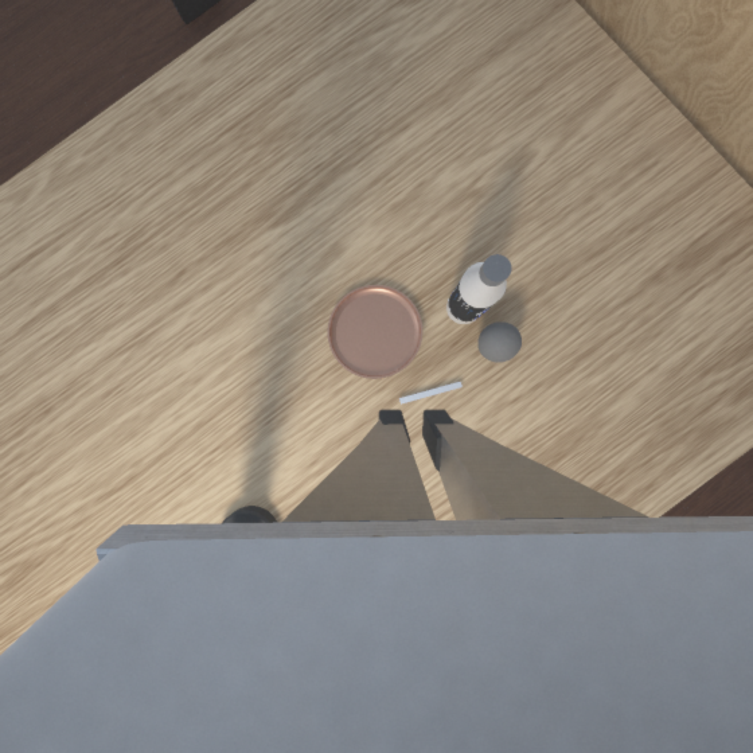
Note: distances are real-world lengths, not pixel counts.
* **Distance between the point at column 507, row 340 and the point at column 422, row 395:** 0.14 m
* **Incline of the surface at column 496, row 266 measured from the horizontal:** 0 deg
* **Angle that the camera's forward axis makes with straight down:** 5 deg
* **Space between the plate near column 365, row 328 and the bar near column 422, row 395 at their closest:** 0.04 m
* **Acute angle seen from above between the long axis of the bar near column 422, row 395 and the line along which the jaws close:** 15 deg
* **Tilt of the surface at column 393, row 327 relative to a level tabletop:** 0 deg
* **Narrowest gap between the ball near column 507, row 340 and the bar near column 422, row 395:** 0.05 m
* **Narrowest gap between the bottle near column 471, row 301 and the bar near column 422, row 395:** 0.09 m
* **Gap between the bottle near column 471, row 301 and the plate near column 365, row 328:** 0.04 m
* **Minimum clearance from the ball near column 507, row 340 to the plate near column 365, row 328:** 0.08 m
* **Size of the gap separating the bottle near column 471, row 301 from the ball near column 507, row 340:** 0.02 m
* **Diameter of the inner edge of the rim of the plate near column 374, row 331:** 0.14 m
